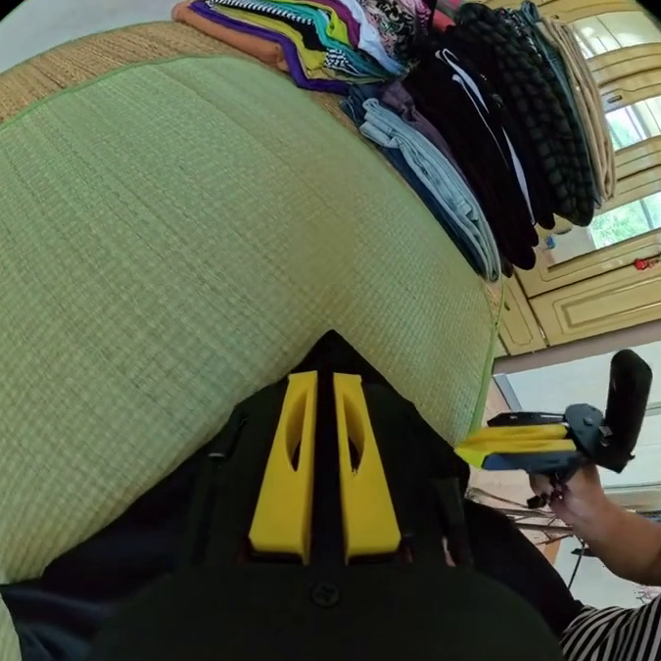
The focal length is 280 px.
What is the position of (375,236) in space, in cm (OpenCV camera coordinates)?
(7.3, -15.6, 44.5)

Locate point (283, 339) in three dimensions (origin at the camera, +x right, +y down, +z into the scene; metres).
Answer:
(-0.051, 0.009, 0.298)

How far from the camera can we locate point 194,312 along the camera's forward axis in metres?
0.253

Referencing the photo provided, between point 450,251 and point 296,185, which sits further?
point 450,251

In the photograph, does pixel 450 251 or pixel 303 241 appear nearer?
pixel 303 241

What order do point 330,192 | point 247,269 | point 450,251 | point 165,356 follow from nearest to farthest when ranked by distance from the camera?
point 165,356, point 247,269, point 330,192, point 450,251

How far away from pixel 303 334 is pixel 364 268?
15.5 cm

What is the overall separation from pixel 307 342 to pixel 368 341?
9.1cm

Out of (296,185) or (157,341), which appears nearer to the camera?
(157,341)

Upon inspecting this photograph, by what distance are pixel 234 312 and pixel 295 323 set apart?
70mm

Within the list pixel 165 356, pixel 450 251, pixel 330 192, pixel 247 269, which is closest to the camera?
pixel 165 356

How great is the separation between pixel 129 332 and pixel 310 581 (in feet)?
0.838

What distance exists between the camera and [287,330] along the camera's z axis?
304mm

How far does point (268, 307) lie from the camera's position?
0.985 ft

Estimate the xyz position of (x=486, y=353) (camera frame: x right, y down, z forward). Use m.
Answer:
(0.339, 0.037, 0.546)

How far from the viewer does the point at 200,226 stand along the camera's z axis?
0.284 meters

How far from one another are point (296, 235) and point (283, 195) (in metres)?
0.069

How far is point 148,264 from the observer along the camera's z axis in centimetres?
24.1

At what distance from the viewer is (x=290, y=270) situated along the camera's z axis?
0.331 metres

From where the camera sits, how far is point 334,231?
39.4 centimetres

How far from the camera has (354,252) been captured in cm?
40.5

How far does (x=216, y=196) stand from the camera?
12.09 inches

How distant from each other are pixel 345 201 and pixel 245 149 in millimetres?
174
